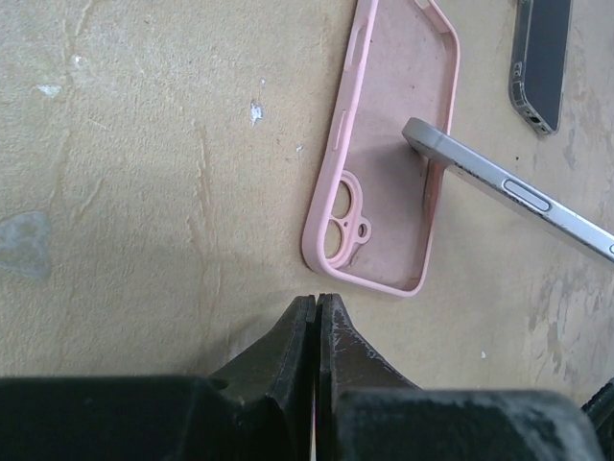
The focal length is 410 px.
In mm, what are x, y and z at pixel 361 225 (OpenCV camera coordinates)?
(25, -2, 189)

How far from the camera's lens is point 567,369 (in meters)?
0.36

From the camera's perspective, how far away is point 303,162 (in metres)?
0.17

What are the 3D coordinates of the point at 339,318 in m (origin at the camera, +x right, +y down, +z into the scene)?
(0.009, 0.024, 0.114)

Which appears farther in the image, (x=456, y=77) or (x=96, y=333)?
(x=456, y=77)

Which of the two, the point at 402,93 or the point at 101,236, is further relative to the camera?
the point at 402,93

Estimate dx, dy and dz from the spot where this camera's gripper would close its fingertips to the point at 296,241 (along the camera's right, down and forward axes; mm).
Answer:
(-8, -22, 18)

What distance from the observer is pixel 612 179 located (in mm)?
461

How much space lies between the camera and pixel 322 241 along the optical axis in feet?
0.54

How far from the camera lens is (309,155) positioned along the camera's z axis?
0.17 m

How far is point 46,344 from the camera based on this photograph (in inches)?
4.47

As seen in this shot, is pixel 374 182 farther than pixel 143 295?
Yes

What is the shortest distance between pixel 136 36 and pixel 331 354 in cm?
11.0

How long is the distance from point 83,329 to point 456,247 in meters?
0.19

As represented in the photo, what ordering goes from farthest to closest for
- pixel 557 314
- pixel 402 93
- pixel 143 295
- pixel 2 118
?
pixel 557 314
pixel 402 93
pixel 143 295
pixel 2 118

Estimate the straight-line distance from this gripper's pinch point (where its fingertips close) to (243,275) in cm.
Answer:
2.9

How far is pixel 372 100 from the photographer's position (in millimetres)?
195

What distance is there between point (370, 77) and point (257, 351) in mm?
149

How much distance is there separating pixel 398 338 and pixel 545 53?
0.26m

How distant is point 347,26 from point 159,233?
0.12 metres

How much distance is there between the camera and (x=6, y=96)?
11.0 cm

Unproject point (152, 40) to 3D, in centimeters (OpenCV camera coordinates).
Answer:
(-4.8, -5.9, 13.2)

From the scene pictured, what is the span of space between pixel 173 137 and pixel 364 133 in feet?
0.30

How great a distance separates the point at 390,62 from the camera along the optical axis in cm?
20.4

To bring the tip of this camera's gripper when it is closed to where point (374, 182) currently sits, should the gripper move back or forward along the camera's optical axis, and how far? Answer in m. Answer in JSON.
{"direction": "forward", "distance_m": 0.047}

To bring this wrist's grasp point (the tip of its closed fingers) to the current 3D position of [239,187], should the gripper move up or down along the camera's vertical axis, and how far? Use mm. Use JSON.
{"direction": "up", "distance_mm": 42}

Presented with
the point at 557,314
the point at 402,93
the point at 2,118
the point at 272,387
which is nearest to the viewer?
the point at 272,387
